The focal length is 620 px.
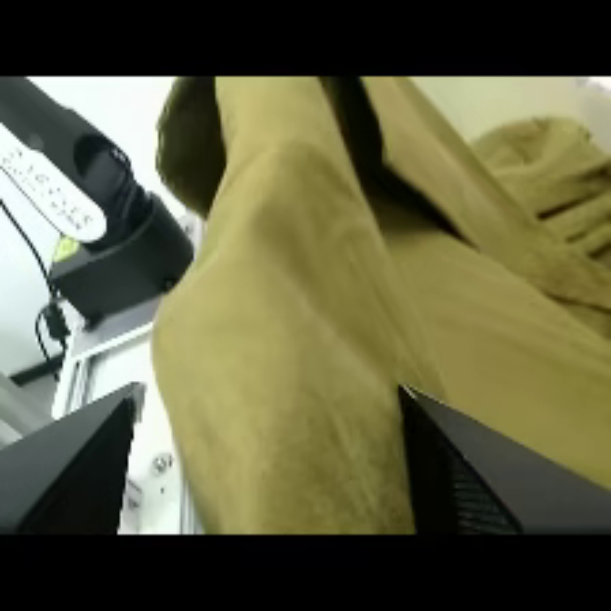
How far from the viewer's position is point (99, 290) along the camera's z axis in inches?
25.58

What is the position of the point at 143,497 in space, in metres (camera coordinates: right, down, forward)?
(-0.092, 0.119, 0.472)

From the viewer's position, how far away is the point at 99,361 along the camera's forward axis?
2.140 ft

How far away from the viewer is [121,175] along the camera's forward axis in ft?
2.009

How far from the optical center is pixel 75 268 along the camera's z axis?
24.64 inches

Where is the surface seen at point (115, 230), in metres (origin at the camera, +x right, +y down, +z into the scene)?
(-0.146, -0.107, 0.613)

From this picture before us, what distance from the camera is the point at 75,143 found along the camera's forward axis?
1.808 feet

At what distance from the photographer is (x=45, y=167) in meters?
0.553

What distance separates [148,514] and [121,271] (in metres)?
0.275

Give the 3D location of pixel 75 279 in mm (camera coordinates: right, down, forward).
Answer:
(-193, -61, 634)

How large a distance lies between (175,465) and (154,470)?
20 mm

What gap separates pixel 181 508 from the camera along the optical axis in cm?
45.3

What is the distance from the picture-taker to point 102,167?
23.36 inches

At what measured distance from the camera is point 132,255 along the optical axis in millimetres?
633
